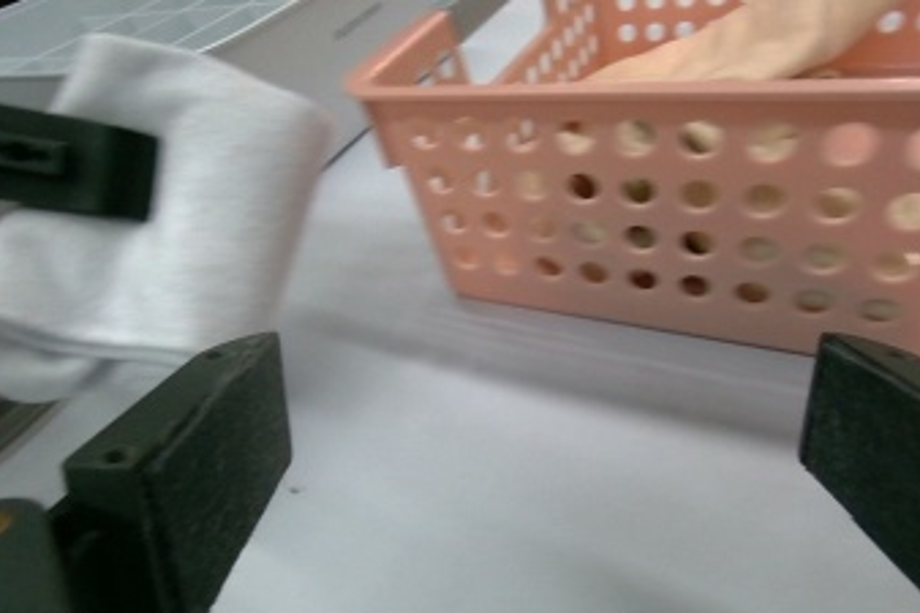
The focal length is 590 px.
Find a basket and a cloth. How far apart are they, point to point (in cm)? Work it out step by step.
Basket: pixel (763, 213), depth ~ 14.2 cm
Cloth: pixel (80, 301), depth ~ 14.8 cm
Offset across the image ~ 17.0 cm
Depth offset = 14.8 - 14.2 = 0.6 cm
Straight-line distance = sqrt(offset across the image**2 + depth offset**2) = sqrt(17.0**2 + 0.6**2) = 17.0 cm
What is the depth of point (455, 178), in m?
0.173
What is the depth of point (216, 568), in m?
0.075
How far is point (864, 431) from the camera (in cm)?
8.2
